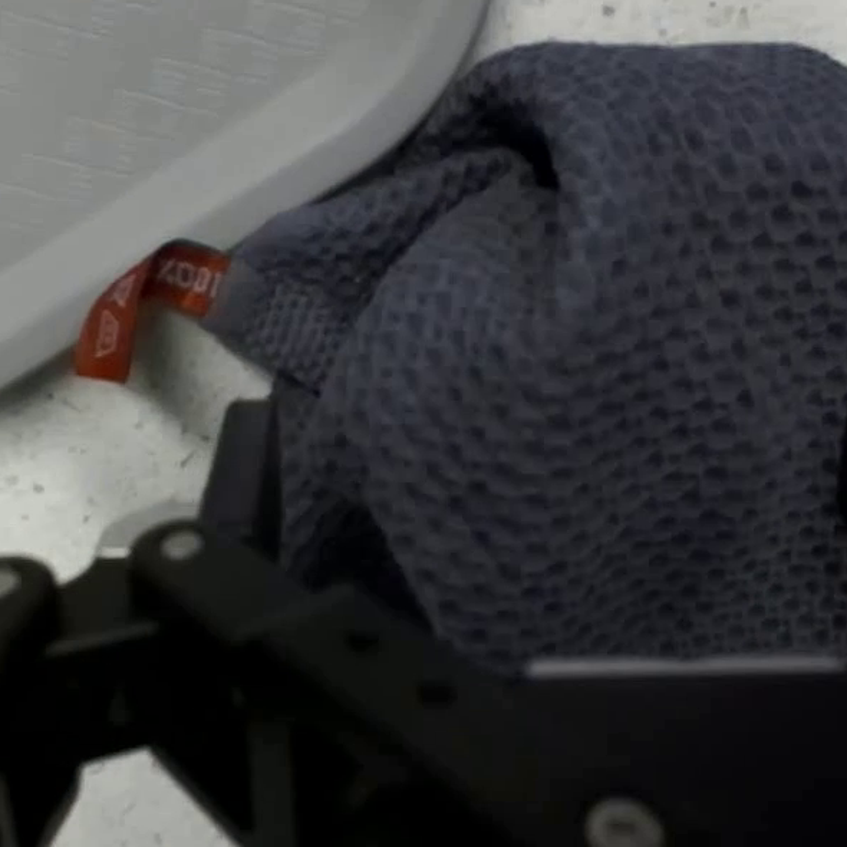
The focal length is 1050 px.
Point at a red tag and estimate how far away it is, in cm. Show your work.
Position in the image: (178, 274)
Edge pixels: (74, 368), (216, 251)
Size in pixels = sqrt((216 - 74)**2 + (368 - 251)**2) = 184 px
Actual size ~ 3.6 cm
Distance = focal length * actual size / size in pixels = 1050 * 3.6 / 184 = 20.5 cm
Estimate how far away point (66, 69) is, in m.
0.217
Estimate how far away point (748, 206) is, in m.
0.159
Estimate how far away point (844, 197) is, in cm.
16.0
